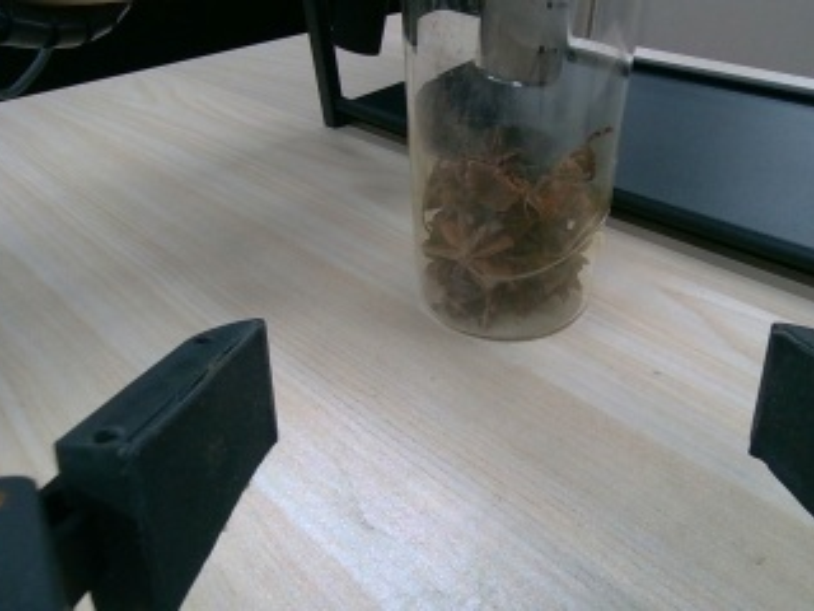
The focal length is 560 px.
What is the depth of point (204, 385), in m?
0.073
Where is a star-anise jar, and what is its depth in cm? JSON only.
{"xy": [517, 62], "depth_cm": 14.3}
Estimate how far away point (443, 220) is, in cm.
17.2
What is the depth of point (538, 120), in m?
0.151
